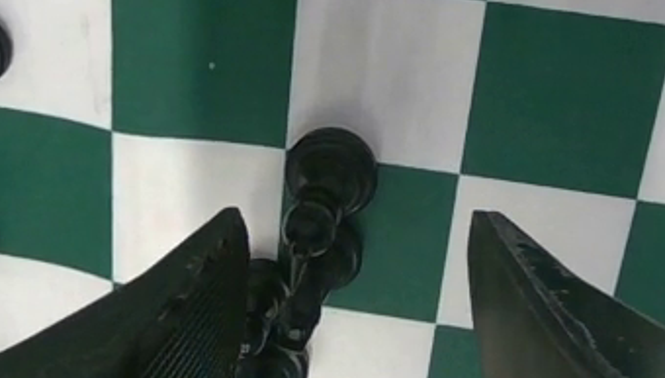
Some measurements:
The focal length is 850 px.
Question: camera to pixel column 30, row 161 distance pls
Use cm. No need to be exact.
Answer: 19 cm.

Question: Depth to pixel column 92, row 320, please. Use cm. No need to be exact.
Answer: 10 cm.

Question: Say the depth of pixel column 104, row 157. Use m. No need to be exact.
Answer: 0.19 m.

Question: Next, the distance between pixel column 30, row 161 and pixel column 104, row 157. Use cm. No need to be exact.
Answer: 2 cm.

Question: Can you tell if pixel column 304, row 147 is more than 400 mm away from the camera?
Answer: No.

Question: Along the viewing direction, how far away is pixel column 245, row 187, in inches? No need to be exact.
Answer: 7 in.

